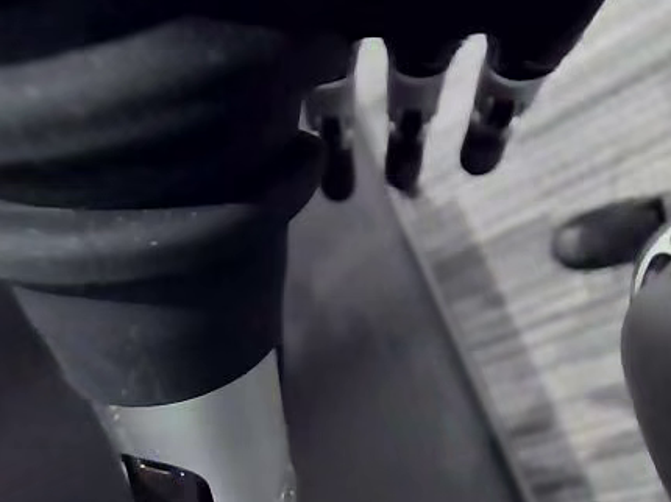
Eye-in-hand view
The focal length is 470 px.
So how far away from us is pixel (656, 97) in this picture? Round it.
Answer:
19 inches.
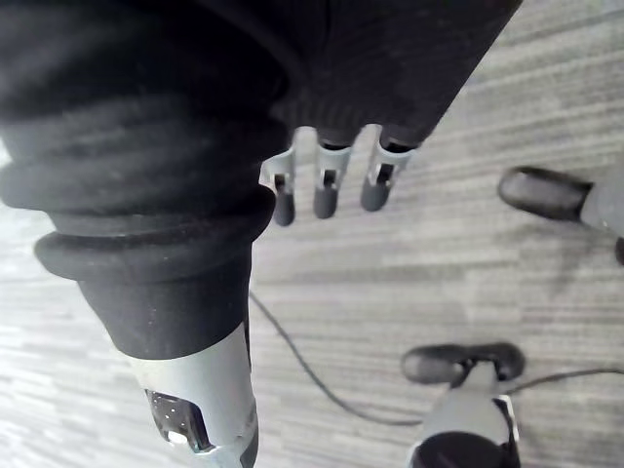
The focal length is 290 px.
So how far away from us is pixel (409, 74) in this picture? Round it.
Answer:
3 inches.
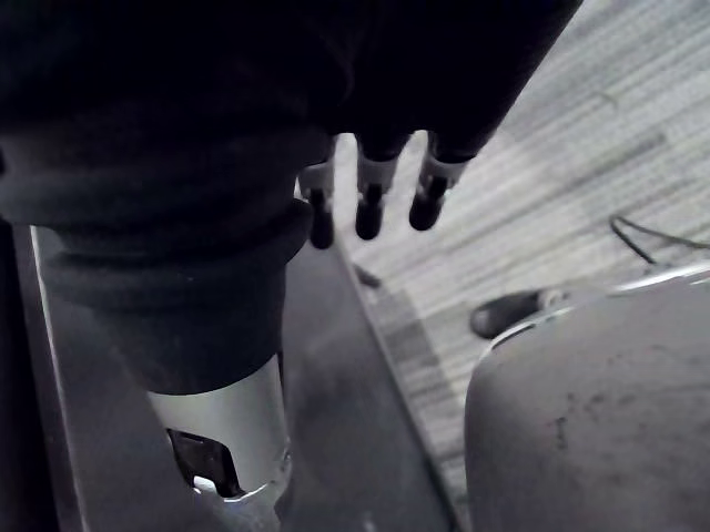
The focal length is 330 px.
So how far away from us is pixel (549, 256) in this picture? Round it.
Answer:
21 inches.
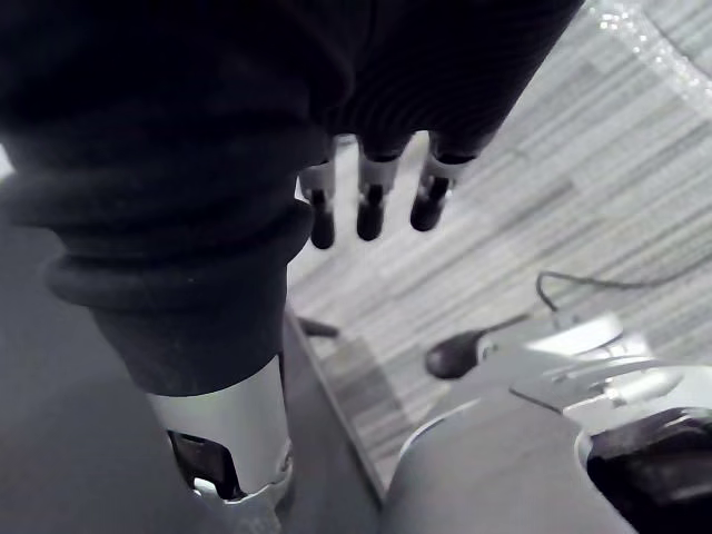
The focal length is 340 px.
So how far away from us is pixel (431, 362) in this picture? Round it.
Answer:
23 inches.
